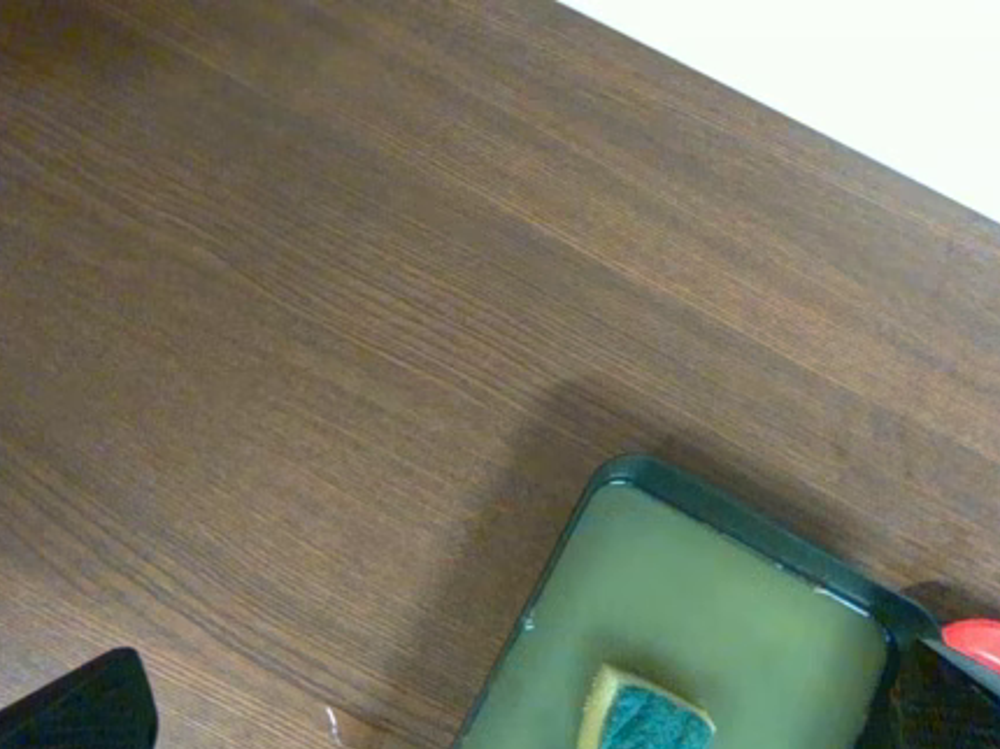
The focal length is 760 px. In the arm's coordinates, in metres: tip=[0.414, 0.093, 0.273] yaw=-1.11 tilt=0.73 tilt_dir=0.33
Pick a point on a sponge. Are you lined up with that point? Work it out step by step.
Sponge: pixel (645, 731)
Where the gripper would land if it went straight down: (462, 641)
Gap right in the picture ≈ 0.082 m
Gap up in the picture ≈ -0.038 m
Picture right, in the arm's axes = (cos(yaw), sin(yaw)) = (cos(-1.11), sin(-1.11)) = (0.445, -0.896)
Picture up, in the arm's axes = (-sin(yaw), cos(yaw)) = (0.896, 0.445)
Move = gap right × picture right + gap up × picture up = 0.082 × (0.445, -0.896) + (-0.038) × (0.896, 0.445) = (0.002, -0.090) m
Target = tip + move = (0.414, 0.093) + (0.002, -0.090) = (0.416, 0.003) m
Length of the move = √(0.002² + (-0.090)²) = 0.090 m
Lined up (within 0.02 m)? 0.090 ≥ 0.02, so no
